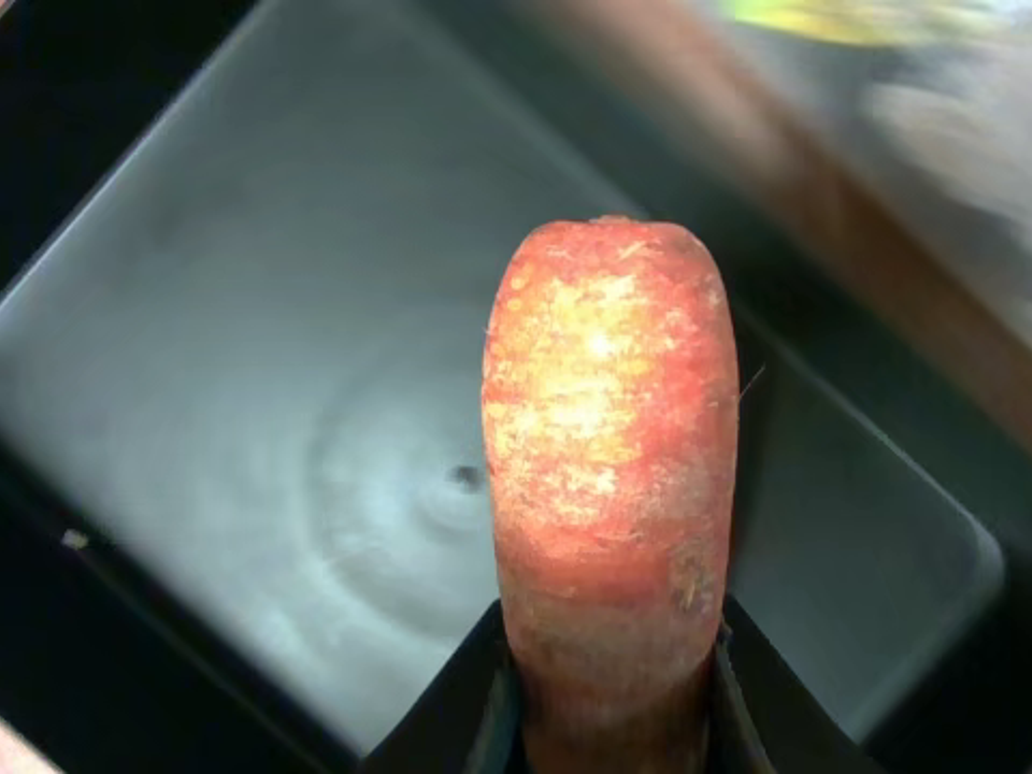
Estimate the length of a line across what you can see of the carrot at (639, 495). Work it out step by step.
True span ≈ 2.6 cm
Opposite edges: (493, 495), (732, 495)
Span in pixels = 732 - 493 = 239 px
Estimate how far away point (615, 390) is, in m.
0.068
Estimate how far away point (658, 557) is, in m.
0.071
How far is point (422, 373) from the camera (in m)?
0.184
